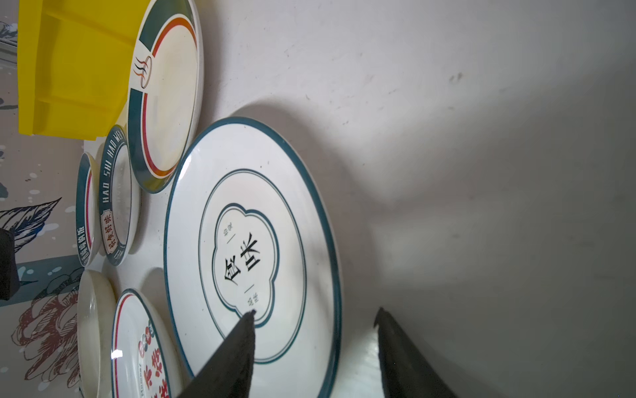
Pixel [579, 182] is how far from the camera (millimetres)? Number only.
63
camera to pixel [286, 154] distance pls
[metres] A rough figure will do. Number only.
0.11
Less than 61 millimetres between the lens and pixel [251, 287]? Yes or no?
No
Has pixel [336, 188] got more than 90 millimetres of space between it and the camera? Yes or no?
Yes
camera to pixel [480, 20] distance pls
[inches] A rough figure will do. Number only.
3
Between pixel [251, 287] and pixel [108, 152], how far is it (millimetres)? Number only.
364
